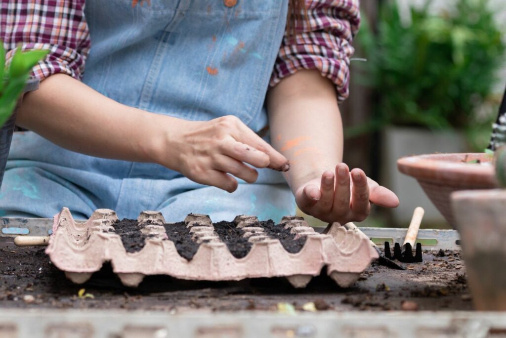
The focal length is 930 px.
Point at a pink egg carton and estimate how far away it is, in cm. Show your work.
Position in the image: (210, 253)
Edges: (50, 245), (377, 255)
Size in the image = √((377 - 50)² + (255 - 245)²) = 327 px
Physical size ≈ 31.1 cm
Depth = focal length · physical size / size in the image = 930 · 31.1 / 327 = 88.4 cm
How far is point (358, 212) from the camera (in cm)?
111.4
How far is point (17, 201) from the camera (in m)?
1.266
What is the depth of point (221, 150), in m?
1.096
